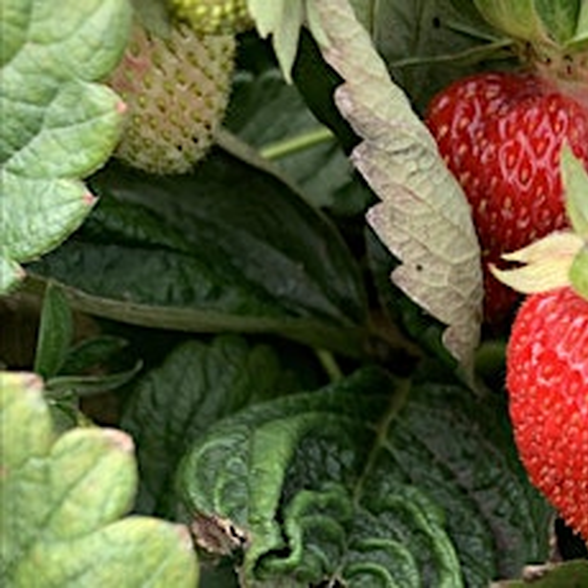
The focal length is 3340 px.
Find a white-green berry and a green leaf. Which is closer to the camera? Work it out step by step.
White-green berry: pixel (172, 98), depth ≈ 44.5 cm
Green leaf: pixel (213, 256), depth ≈ 50.5 cm
Comparison: 44.5 < 50.5
Closer: white-green berry
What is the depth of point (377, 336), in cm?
52.2
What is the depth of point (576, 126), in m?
0.45
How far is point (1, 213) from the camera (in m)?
0.41
